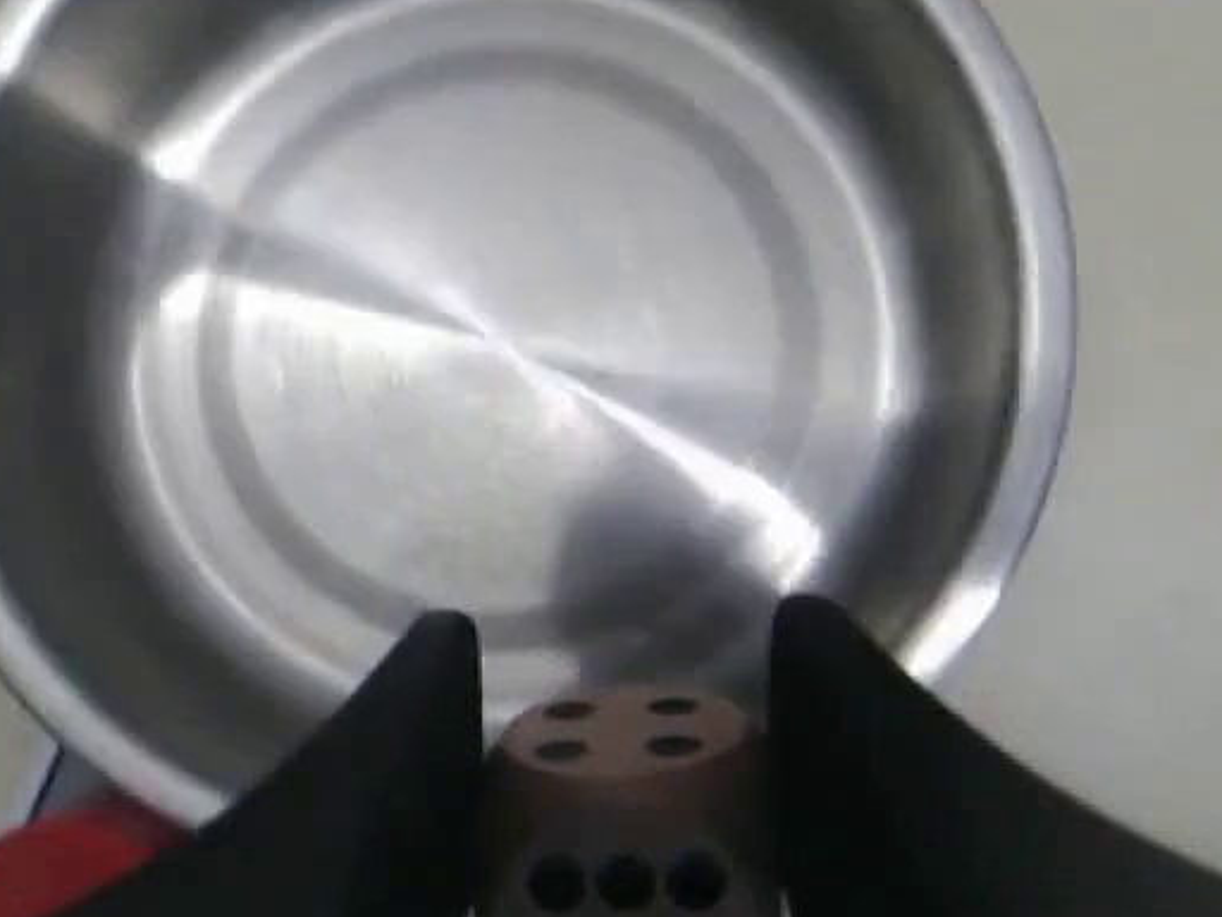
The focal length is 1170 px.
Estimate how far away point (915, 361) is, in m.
0.208
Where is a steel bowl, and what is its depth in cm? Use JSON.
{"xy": [571, 268], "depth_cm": 22.0}
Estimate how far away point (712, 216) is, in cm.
21.8
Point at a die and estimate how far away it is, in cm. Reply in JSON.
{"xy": [631, 896], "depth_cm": 9.9}
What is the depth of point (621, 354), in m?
0.218
